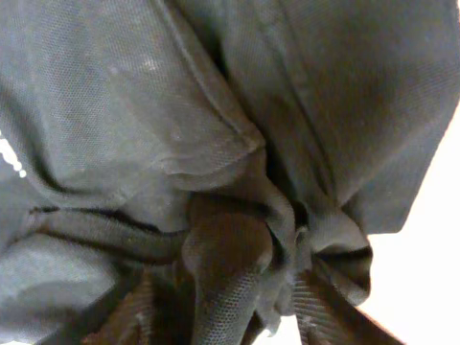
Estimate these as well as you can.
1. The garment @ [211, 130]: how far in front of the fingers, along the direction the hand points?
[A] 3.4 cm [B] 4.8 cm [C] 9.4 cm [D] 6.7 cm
A
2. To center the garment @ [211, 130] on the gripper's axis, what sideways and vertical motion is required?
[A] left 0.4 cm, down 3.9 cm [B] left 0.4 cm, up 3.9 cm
B
